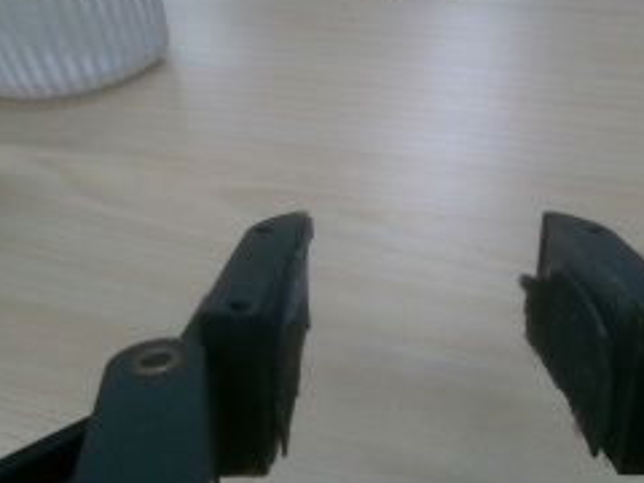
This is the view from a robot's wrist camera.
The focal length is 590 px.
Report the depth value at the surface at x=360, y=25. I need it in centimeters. approx. 33.0 centimeters
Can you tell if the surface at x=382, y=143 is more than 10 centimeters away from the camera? yes
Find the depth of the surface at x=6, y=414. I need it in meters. approx. 0.159 meters
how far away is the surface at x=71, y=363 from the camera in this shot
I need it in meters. approx. 0.169 meters
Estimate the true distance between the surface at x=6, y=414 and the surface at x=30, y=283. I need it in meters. approx. 0.051 meters
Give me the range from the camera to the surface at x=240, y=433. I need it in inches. approx. 3.0 inches
